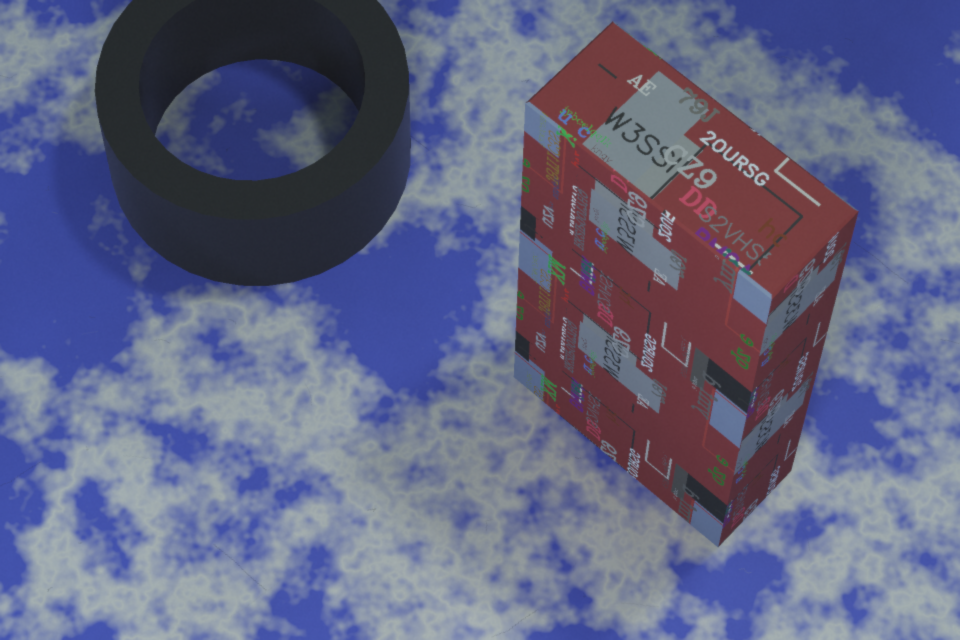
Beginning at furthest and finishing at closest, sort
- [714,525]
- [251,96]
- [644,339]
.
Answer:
[251,96] → [714,525] → [644,339]

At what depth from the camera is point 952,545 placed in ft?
3.145

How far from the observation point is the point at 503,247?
1.006 metres

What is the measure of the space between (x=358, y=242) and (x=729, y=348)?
20.0cm

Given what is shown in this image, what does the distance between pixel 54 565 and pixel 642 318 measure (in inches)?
8.69

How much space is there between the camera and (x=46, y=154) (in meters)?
1.021

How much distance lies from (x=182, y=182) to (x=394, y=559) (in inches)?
5.60

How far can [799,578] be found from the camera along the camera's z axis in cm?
95.3

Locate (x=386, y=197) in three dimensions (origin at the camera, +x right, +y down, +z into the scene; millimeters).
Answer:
(-32, -42, 995)

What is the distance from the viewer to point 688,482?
0.935 metres

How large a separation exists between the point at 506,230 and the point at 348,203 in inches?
2.61

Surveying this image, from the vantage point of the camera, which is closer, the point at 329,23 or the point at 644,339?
the point at 644,339

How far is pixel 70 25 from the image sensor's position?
1045mm

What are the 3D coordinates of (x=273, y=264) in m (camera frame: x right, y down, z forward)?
(-0.070, -0.019, 0.986)

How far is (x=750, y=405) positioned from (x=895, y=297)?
0.157 metres

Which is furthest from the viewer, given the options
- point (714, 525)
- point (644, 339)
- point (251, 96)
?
point (251, 96)

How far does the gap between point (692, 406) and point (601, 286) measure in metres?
0.048

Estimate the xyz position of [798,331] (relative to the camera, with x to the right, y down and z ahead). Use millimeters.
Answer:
(92, 3, 845)

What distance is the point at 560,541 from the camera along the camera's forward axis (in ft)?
3.144

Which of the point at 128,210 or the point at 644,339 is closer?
the point at 644,339

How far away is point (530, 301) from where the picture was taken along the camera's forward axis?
0.924m

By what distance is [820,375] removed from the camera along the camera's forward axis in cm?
98.6
